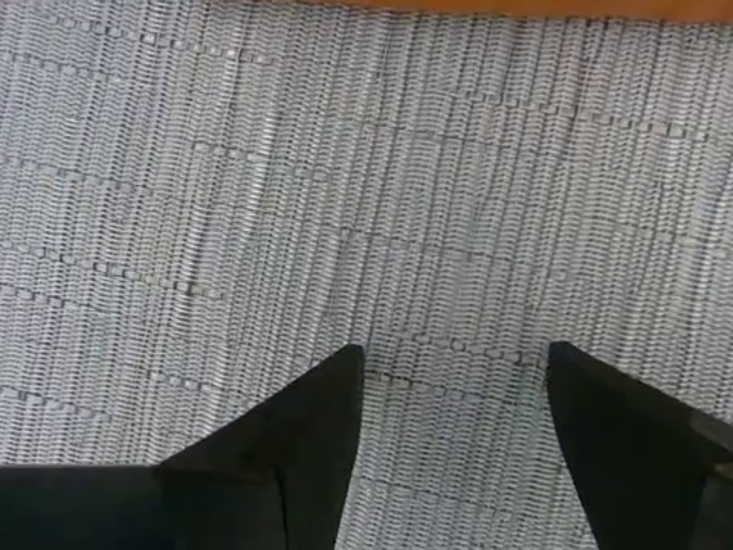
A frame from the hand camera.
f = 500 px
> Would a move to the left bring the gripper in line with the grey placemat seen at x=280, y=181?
Yes
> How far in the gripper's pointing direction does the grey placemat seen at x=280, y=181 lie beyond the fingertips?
0.012 m
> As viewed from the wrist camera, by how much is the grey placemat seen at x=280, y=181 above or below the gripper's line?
0.037 m up
